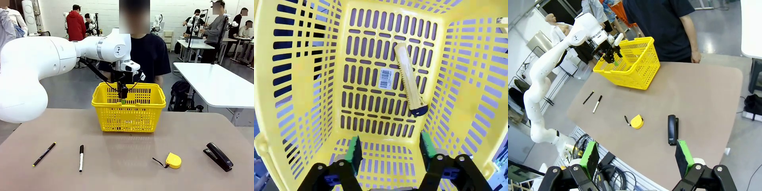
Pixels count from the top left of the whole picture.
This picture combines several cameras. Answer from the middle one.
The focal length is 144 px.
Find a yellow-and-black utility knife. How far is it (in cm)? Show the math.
Position in the image: (409, 79)
Opposite edges: (396, 46), (421, 116)
Size in the image = √((421 - 396)² + (116 - 46)²) = 74 px
Physical size ≈ 14.2 cm
Distance from the camera = focal length · physical size / size in the image = 144 · 14.2 / 74 = 27.6 cm
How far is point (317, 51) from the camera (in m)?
0.18
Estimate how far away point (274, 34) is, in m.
0.10
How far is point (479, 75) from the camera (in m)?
0.15
